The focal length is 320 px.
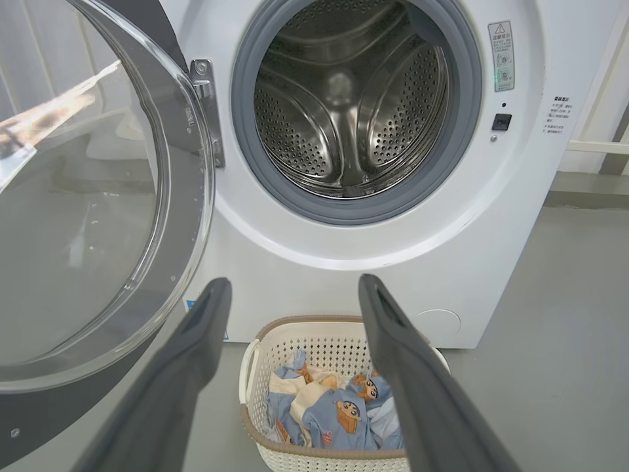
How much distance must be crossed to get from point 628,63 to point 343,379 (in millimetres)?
1440

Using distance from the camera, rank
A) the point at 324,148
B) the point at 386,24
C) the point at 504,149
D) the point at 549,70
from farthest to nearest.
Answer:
1. the point at 324,148
2. the point at 386,24
3. the point at 504,149
4. the point at 549,70

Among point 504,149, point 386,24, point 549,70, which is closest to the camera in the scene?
point 549,70

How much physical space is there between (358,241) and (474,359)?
1.163 feet

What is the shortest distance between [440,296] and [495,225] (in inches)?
6.08

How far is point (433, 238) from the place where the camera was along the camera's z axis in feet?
1.682

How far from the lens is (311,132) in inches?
28.77

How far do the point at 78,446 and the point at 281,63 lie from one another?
75.8cm

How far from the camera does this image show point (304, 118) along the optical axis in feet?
2.349

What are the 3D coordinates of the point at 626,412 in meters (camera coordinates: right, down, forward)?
(0.541, 0.307, 0.554)

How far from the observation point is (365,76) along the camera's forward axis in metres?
0.654

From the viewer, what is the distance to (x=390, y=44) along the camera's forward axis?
2.014 ft

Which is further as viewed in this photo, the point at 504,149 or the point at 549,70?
the point at 504,149

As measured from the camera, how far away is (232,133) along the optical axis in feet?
1.366

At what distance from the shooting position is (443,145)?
0.443 meters

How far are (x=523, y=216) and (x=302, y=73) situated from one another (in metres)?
0.490

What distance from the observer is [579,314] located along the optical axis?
0.747m

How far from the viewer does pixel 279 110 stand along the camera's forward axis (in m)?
0.703

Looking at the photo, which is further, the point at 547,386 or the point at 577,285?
the point at 577,285

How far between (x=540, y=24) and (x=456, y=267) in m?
0.340

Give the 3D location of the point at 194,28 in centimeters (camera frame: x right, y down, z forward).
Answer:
(-13.3, -23.1, 34.7)

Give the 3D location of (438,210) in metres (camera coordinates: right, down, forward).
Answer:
(0.185, -0.038, 0.492)
